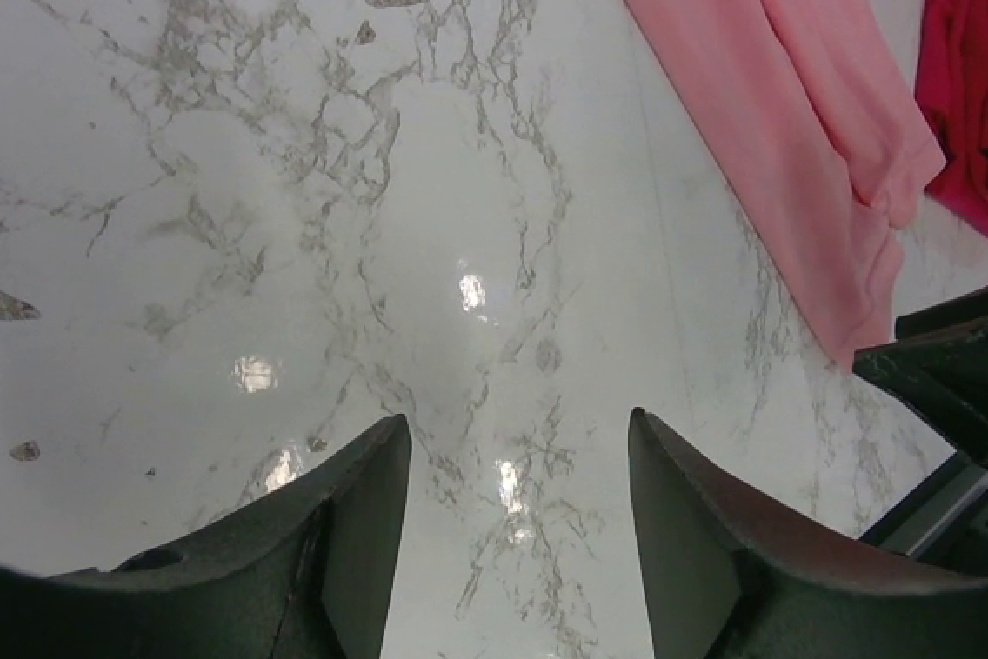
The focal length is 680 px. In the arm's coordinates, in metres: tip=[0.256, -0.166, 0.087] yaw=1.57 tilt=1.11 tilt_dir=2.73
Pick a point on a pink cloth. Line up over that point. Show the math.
Pink cloth: pixel (754, 14)
Spot straight below the gripper: (359, 424)
Error right in the image ≈ 0.204 m
Error up in the image ≈ 0.201 m
Image right, in the arm's axes = (cos(yaw), sin(yaw)) = (cos(1.57), sin(1.57)) = (0.001, 1.000)
Image up, in the arm's axes = (-sin(yaw), cos(yaw)) = (-1.000, 0.001)
Move = error right · image right + error up · image up = 0.204 · (0.001, 1.000) + 0.201 · (-1.000, 0.001) = (-0.201, 0.204) m
New position = tip + move = (0.256, -0.166) + (-0.201, 0.204) = (0.055, 0.038) m
Length of the move = √((-0.201)² + 0.204²) = 0.286 m
Already lined up (within 0.02 m)? 0.286 ≥ 0.02, so no
